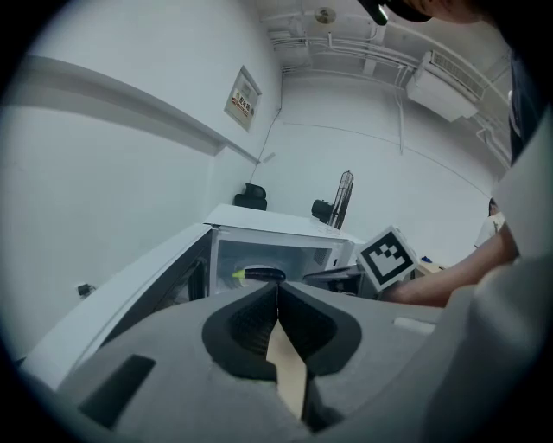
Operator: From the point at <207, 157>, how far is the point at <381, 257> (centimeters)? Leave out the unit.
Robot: 131.8
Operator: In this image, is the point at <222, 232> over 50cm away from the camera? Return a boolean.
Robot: false
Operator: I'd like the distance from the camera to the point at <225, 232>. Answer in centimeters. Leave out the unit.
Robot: 23.9
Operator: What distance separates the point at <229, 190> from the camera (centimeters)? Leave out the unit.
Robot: 135.4
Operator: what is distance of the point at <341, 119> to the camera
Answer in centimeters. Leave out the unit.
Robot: 139.4
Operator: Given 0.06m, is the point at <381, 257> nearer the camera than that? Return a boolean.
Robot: false
